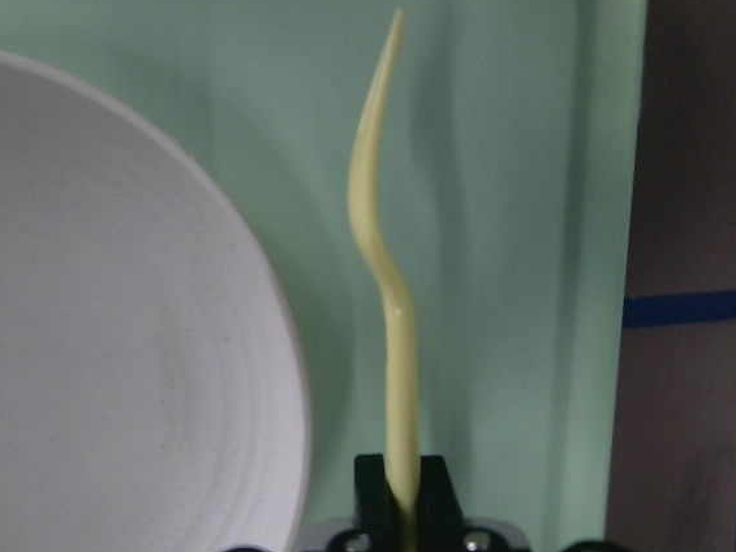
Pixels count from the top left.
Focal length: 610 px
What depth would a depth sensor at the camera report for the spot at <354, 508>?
13.1 cm
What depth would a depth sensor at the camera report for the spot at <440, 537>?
12.0 cm
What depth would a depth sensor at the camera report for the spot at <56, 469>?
17.7 cm
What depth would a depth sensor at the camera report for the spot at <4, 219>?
16.7 cm
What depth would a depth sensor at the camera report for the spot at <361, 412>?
18.8 cm
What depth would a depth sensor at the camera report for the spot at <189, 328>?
17.5 cm
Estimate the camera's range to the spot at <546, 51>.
18.2 cm
